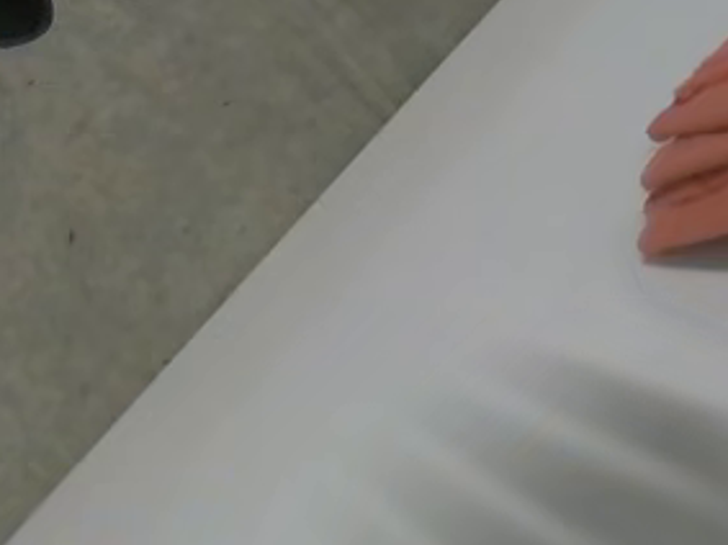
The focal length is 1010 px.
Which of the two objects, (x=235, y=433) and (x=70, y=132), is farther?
(x=70, y=132)

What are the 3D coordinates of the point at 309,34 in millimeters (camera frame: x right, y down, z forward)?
(-36, -160, 678)

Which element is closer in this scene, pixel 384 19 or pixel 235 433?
pixel 235 433

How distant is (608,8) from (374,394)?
0.254 m

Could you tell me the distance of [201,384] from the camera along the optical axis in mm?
581

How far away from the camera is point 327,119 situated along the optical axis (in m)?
0.688

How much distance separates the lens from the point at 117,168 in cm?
64.5

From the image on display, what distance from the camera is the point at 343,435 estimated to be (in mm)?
393

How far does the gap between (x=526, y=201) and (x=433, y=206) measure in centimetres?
8.5

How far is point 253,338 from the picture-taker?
22.42 inches

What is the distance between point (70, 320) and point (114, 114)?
0.133 m

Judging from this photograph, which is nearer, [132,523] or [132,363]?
[132,523]

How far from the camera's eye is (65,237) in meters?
0.639

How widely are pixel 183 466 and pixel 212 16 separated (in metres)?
0.302

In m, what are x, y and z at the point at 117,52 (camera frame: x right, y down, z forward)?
(-0.154, -0.138, 0.637)

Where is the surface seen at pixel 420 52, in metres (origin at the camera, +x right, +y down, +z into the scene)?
(0.040, -0.154, 0.705)

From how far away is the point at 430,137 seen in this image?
59.5cm

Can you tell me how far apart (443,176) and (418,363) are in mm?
160

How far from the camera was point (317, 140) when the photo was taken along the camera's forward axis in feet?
2.253

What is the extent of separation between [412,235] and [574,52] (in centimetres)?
12.5

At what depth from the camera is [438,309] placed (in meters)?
0.412
